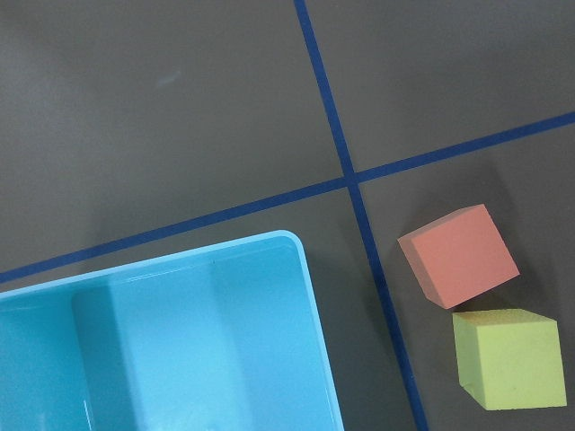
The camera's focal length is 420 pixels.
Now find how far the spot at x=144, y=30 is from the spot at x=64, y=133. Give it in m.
about 0.129 m
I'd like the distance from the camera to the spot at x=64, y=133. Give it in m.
about 0.416 m
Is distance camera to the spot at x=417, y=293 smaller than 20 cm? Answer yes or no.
no
